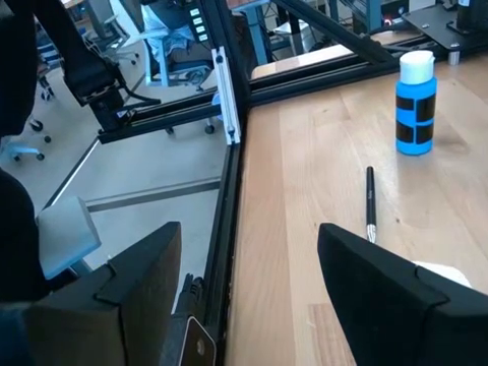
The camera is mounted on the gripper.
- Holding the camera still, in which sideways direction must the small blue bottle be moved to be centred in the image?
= left
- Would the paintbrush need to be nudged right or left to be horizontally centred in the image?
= left
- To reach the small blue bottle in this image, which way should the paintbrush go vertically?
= up
